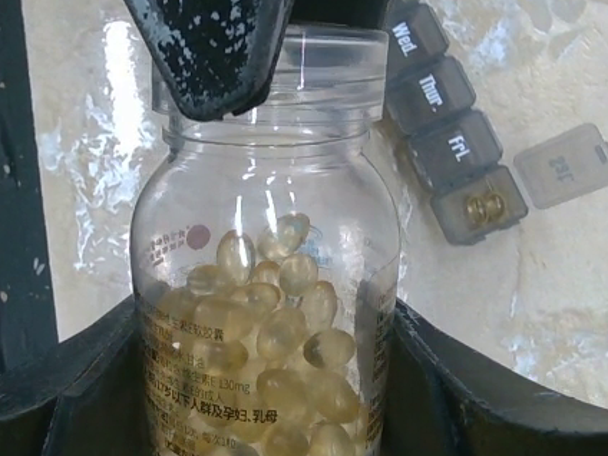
how far away is the spot at x=224, y=340 from the spot at x=235, y=164
In inches, please.
1.1 inches
Find the distance between the spot at x=303, y=337 and the camera. In inches, please.
3.6 inches
between the spot at x=208, y=182 and the spot at x=423, y=276 which is further from camera
the spot at x=423, y=276
What's the straight distance from the spot at x=495, y=233 over to the spot at x=208, y=182 (inches)?
8.9 inches
Is the spot at x=293, y=182 or the spot at x=495, y=233 the nearer one?
the spot at x=293, y=182
Estimate how far from the lens the spot at x=235, y=164 is. In inches, please.
3.5 inches
